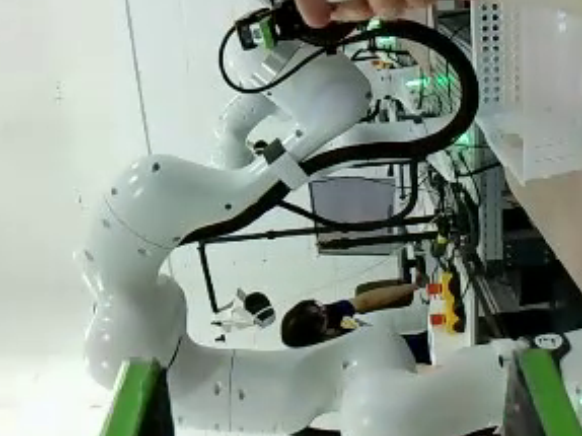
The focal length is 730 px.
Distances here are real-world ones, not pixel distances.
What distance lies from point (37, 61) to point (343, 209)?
7.995ft

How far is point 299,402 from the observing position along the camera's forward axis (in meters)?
0.923

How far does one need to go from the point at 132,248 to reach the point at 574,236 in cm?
50.8

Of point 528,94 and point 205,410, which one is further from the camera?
point 205,410

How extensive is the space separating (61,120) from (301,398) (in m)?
3.670

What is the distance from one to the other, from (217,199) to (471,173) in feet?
3.796

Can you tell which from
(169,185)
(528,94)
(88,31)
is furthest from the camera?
(88,31)

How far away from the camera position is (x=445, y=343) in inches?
85.46

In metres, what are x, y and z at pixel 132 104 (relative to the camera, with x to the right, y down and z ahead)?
(-0.946, -0.672, 4.252)

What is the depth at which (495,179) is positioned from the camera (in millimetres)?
1910

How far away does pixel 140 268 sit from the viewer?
34.39 inches

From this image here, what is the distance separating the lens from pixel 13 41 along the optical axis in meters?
4.002

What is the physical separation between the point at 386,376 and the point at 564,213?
30.3cm

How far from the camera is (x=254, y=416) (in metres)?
0.922

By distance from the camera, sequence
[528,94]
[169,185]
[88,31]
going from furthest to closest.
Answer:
[88,31], [169,185], [528,94]

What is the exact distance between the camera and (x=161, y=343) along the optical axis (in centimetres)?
88.9

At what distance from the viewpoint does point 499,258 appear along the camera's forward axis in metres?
2.023

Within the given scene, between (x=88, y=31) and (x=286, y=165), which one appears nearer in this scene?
(x=286, y=165)

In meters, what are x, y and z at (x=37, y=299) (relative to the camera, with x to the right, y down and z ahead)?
(-1.666, 0.542, 4.594)

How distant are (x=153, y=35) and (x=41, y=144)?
963mm

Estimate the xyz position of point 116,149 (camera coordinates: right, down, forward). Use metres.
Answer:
(-1.062, -0.413, 4.340)

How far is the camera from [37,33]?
4008mm
